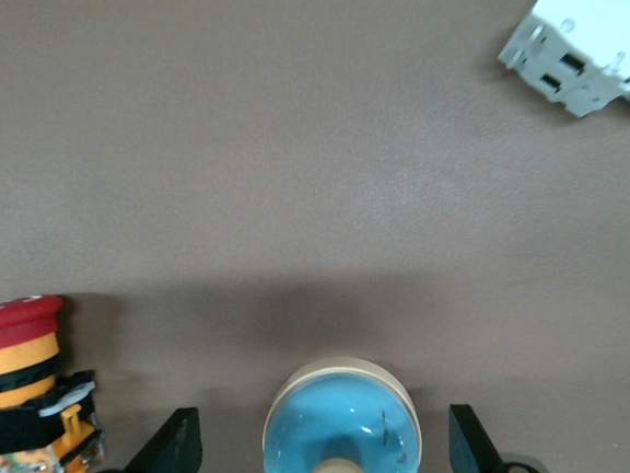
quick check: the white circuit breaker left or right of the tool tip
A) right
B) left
A
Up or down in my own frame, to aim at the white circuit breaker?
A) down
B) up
B
